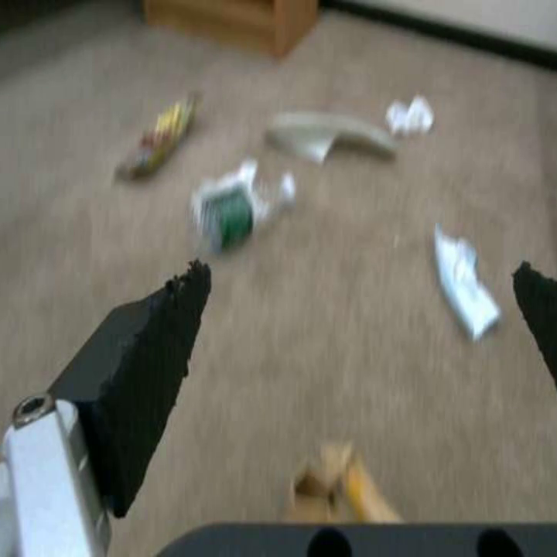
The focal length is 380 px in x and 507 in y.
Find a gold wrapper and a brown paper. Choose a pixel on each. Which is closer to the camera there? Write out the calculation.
Gold wrapper: pixel (158, 135), depth ≈ 69.1 cm
Brown paper: pixel (341, 483), depth ≈ 32.4 cm
Comparison: 32.4 < 69.1
Closer: brown paper
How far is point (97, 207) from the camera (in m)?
0.595
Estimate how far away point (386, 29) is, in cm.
116.7
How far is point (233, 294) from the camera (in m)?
0.521
